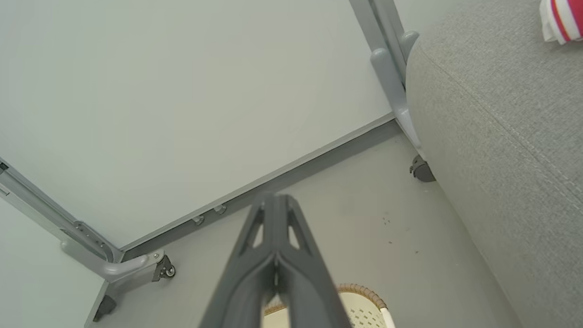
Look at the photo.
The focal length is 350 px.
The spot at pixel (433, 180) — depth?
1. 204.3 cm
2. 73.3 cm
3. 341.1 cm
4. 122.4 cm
2.
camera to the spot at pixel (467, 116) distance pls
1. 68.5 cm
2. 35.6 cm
2.
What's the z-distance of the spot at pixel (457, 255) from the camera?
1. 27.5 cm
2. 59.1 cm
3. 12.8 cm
2.
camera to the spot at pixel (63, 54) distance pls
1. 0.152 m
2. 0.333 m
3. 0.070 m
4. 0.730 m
4.
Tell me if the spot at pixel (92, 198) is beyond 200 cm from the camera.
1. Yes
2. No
2.
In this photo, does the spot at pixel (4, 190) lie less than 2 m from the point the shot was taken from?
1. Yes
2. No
1.
